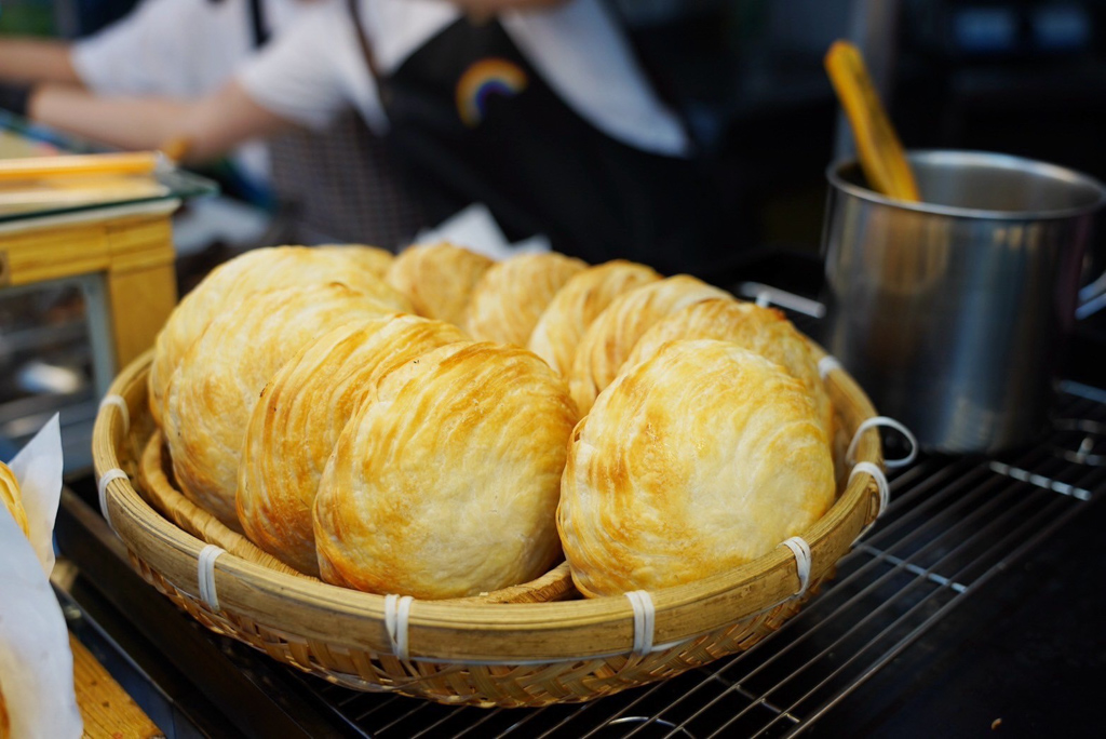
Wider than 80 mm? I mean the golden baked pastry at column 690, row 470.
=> yes
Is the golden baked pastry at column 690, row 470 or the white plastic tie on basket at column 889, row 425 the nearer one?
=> The golden baked pastry is the nearer one.
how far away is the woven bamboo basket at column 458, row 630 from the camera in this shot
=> Its depth is about 49.6 cm.
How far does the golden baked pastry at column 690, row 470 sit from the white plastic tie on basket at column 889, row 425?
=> I'd say 14.2 cm.
